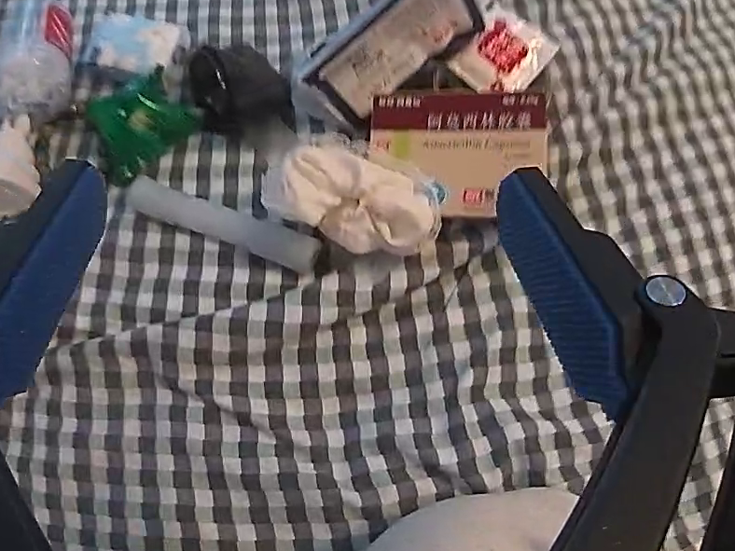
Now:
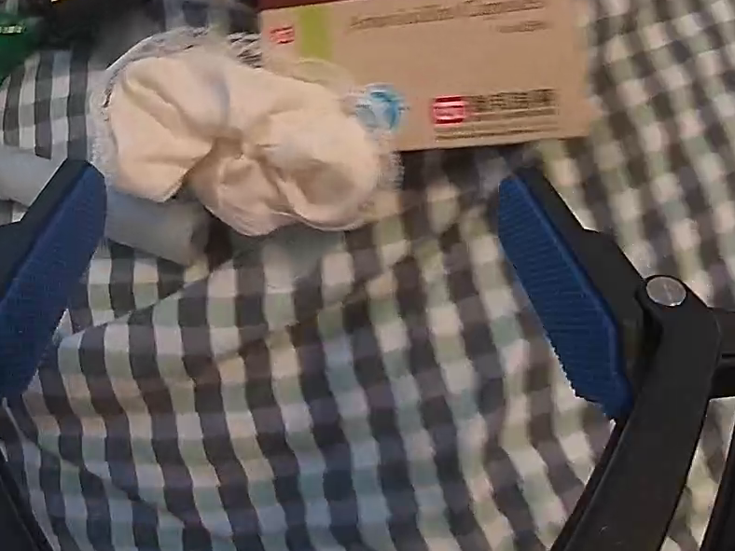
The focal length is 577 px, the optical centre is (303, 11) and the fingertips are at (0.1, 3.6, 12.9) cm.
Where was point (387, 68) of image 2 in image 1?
[440, 170]
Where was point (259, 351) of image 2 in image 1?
[343, 328]
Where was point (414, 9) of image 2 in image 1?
[459, 140]
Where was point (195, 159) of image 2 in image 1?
[331, 206]
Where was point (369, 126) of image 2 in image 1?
[429, 199]
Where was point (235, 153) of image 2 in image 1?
[354, 205]
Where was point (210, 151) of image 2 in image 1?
[340, 203]
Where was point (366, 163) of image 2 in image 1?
[427, 216]
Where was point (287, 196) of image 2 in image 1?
[381, 230]
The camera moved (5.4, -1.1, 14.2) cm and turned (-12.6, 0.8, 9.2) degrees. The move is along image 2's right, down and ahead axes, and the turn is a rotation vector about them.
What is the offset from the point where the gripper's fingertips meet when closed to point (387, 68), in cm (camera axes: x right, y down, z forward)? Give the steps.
In image 1: (440, 170)
Lens distortion: too large to triangulate
Estimated depth: about 17.6 cm
Right of the camera = (x - centre x) * depth / focal length = (387 - 303) * 17.6 / 577 = 2.6 cm
Down from the camera = (y - centre y) * depth / focal length = (68 - 11) * 17.6 / 577 = 1.7 cm
From the fingertips = (right, down, depth) - fingertips = (2.6, 1.7, 17.6) - (0.1, 3.6, 12.9) = (2.5, -1.9, 4.7) cm
Between the fingers? no
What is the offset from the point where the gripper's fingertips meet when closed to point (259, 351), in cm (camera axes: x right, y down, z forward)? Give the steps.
In image 1: (343, 328)
Lens distortion: large, but it mostly cancels out here
Corrected for the turn = (343, 328) rotated by (12.6, -0.8, -9.2) degrees = (368, 170)
Parallax in y = 170 - 351 = -181 px
Pixels from centre = 170 - 11 = 159 px
Depth = (focal length * move down - pixels from centre * move ahead) / parallax = (577 * (-1.1) - 159 * 14.2) / (-181) = (-634.7 - 2257.8) / (-181) = -2892.5 / (-181) = 16.0 cm
Right of the camera: about -1.4 cm
Down from the camera: about 10.8 cm
From the fingertips = (right, down, depth) - fingertips = (-1.4, 10.8, 16.0) - (0.1, 3.6, 12.9) = (-1.5, 7.2, 3.1) cm
Between the fingers? no
